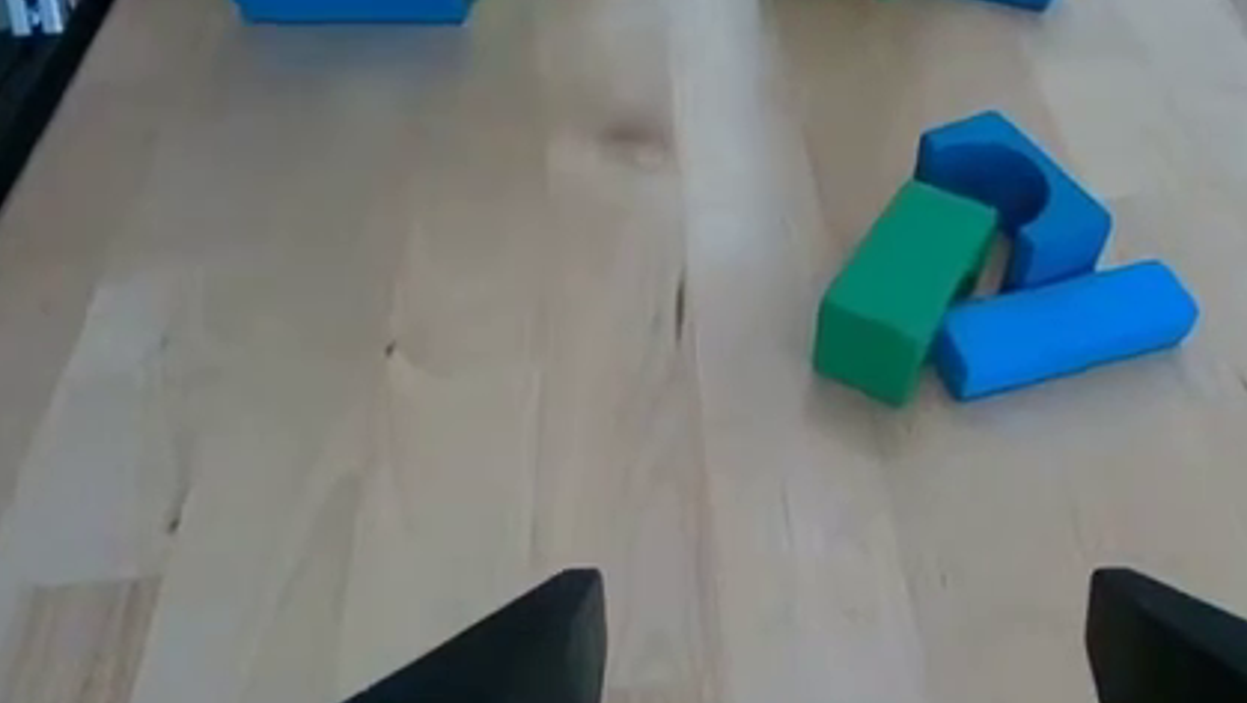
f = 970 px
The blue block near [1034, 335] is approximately 2.6 cm in width.
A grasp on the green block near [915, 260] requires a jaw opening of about 3.0 cm.
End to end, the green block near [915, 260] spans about 6.7 cm.
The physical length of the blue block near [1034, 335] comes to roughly 7.9 cm.
